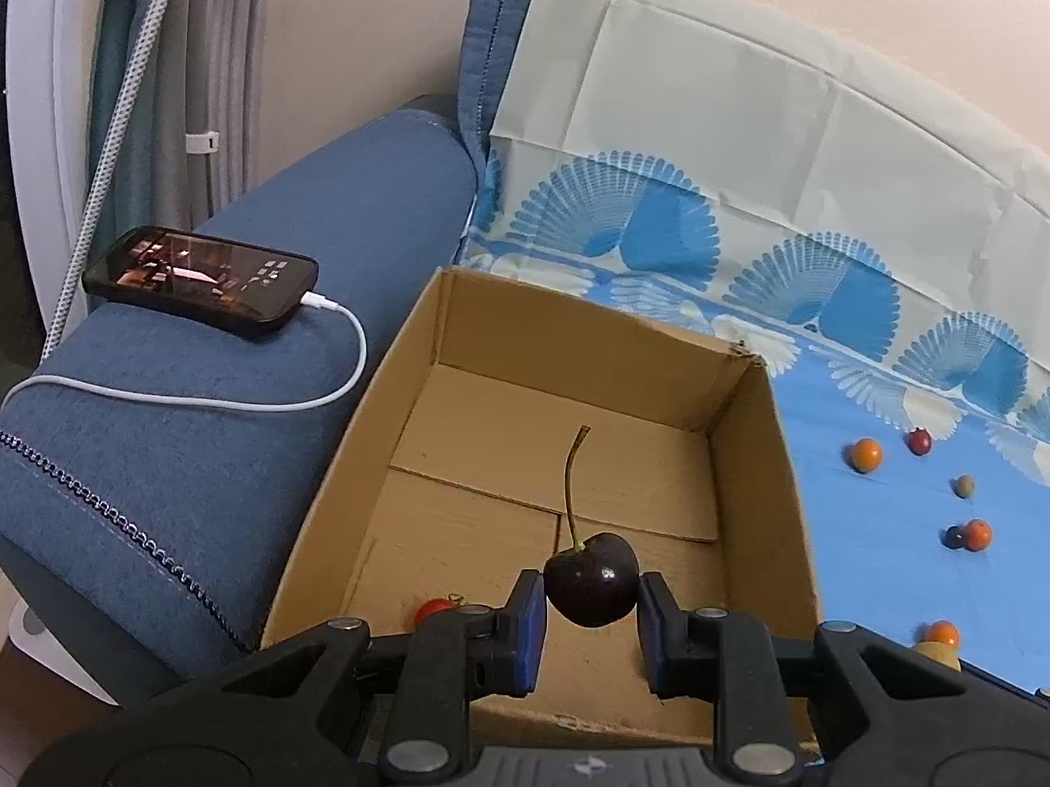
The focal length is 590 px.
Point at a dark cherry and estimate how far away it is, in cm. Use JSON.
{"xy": [591, 583], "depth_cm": 13.7}
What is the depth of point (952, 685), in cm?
6.8
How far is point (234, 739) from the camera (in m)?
0.056
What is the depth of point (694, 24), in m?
0.573
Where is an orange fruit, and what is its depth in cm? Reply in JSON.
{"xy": [863, 454], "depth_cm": 61.1}
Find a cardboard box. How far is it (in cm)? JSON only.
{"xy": [441, 490], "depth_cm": 42.1}
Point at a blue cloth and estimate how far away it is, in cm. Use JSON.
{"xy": [221, 487], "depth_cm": 24.9}
